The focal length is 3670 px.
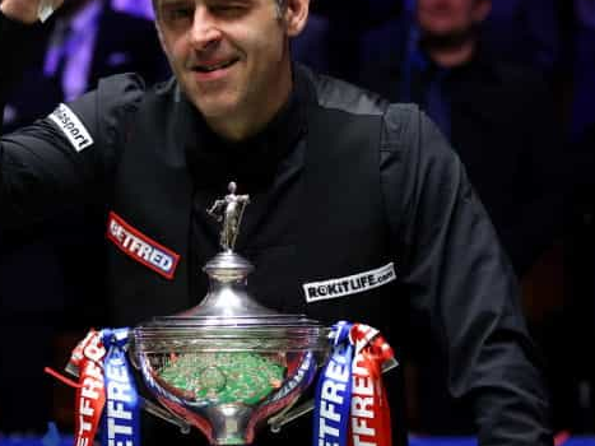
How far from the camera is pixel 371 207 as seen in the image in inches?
238

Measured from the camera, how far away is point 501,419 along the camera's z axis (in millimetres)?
5521

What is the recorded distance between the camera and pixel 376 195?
6.06 meters

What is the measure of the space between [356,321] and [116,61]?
8120 mm

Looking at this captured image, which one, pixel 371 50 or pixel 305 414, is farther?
pixel 371 50

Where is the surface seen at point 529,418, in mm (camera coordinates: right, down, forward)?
(349, 294, 5521)

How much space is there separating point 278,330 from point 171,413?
331 mm

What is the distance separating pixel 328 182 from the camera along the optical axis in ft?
20.0

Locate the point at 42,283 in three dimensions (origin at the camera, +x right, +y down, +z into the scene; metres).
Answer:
(-0.96, 0.23, 13.83)

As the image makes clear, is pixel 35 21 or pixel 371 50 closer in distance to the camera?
pixel 35 21

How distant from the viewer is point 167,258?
239 inches

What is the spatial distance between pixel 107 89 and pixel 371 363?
112cm

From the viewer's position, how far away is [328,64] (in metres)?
13.8

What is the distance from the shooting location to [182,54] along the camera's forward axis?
5.70 metres

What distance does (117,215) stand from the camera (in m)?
6.19

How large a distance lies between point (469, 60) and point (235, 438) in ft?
26.1

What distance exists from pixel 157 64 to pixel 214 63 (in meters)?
8.16

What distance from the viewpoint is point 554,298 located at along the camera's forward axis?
45.2 feet

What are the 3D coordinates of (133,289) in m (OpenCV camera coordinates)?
(-0.28, 0.11, 6.19)

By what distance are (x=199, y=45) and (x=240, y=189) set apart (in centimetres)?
57
